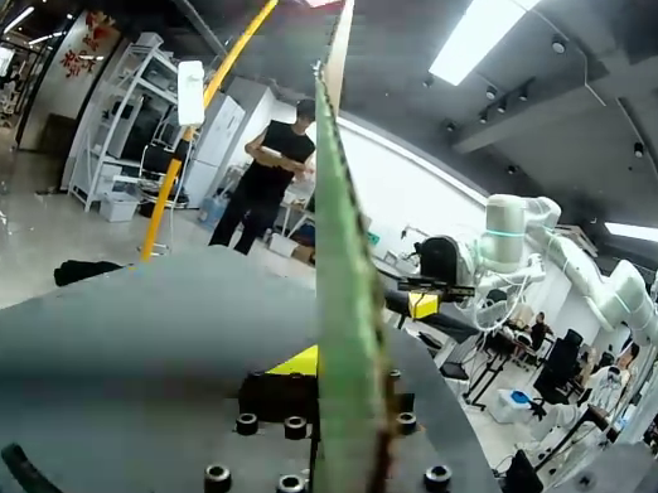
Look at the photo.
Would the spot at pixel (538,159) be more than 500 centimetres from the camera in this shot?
No.
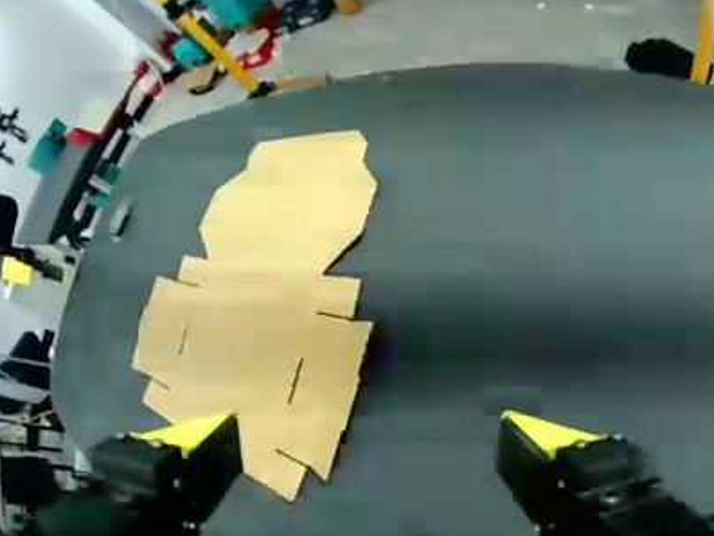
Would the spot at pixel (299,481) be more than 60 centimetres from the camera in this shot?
No.
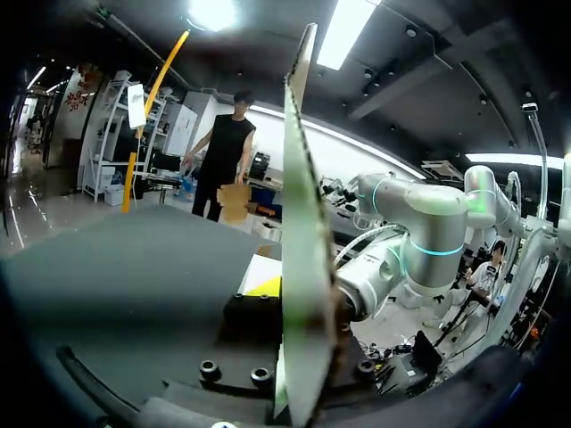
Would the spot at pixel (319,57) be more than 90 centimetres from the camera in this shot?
Yes.
